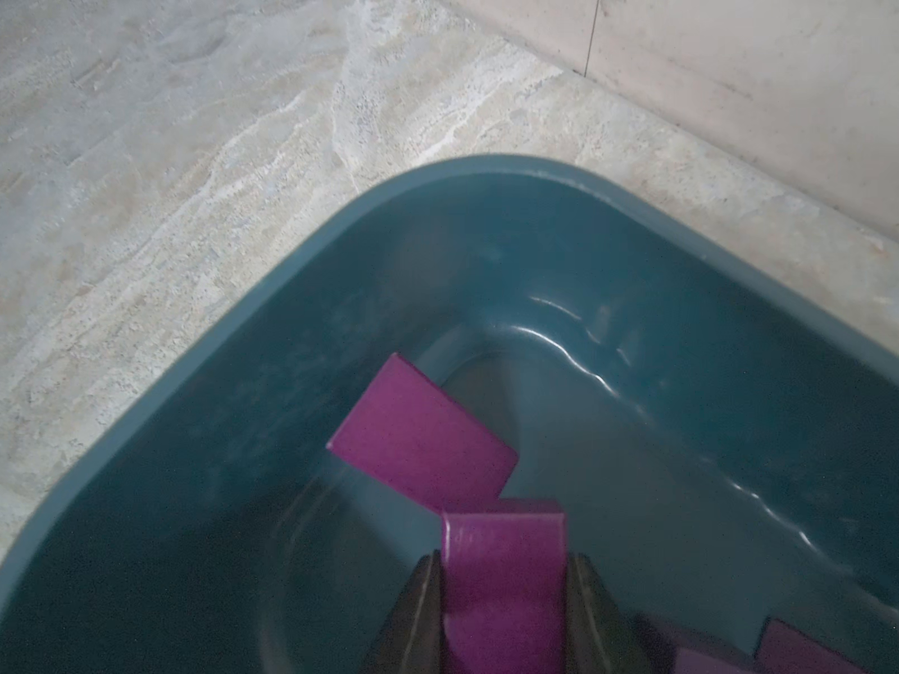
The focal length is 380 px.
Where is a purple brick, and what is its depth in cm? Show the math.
Pixel: (503, 541)
Endpoints: (443, 586), (564, 586)
Apparent span = 564 - 443 = 121 px
Real span ≈ 2.6 cm
Distance = focal length × real span / apparent span = 380 × 2.6 / 121 = 8.2 cm
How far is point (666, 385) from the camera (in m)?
0.138
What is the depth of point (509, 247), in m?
0.131
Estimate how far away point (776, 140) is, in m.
0.170
